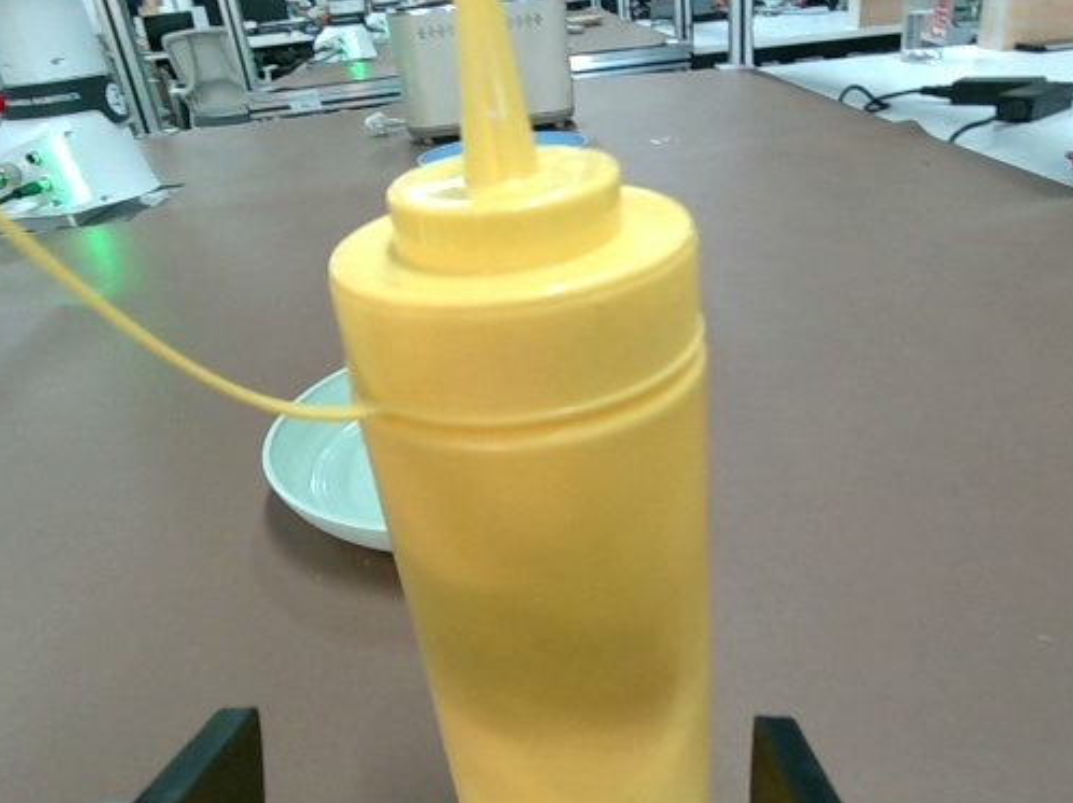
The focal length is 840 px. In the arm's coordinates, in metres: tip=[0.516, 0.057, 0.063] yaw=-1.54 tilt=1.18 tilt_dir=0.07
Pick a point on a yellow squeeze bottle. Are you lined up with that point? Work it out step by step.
Yellow squeeze bottle: pixel (533, 539)
Going straight down, the gripper lands at: (515, 735)
Gap right in the image ≈ 0.011 m
Gap up in the image ≈ -0.004 m
Image right, in the arm's axes = (cos(yaw), sin(yaw)) = (cos(-1.54), sin(-1.54)) = (0.031, -1.000)
Image up, in the arm's axes = (-sin(yaw), cos(yaw)) = (1.000, 0.031)
Move = gap right · image right + gap up · image up = 0.011 · (0.031, -1.000) + (-0.004) · (1.000, 0.031) = (-0.004, -0.011) m
Target = tip + move = (0.516, 0.057) + (-0.004, -0.011) = (0.512, 0.046) m
Length of the move = √((-0.004)² + (-0.011)²) = 0.012 m
Lined up (within 0.02 m)? 0.012 < 0.02, so yes
